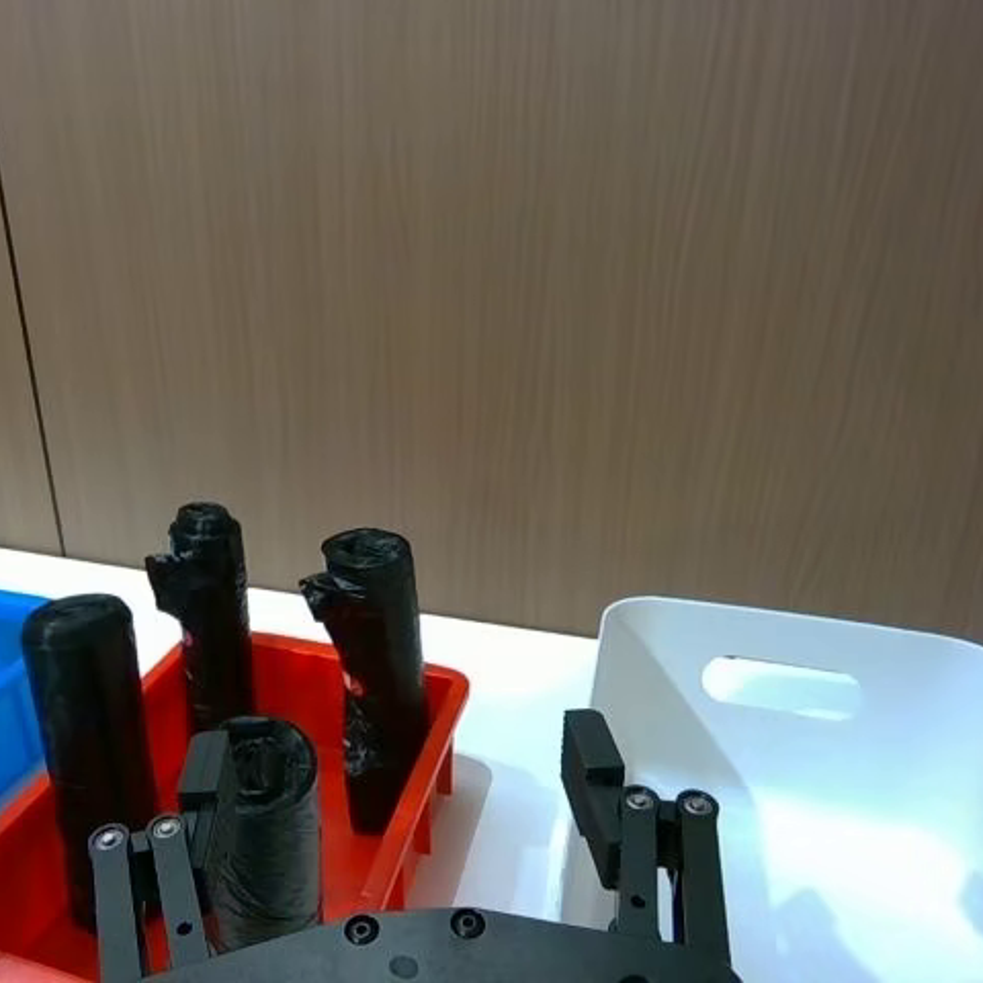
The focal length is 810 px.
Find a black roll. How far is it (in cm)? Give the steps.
Location: (80, 654)
Opposite edges: (48, 767), (149, 753)
Apparent size = √((149 - 48)² + (767 - 753)²) = 102 px
Physical size ≈ 4.2 cm
Distance from the camera = focal length × physical size / apparent size = 810 × 4.2 / 102 = 33.4 cm
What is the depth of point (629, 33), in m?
0.48
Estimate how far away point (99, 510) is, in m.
0.73
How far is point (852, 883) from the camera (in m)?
0.40
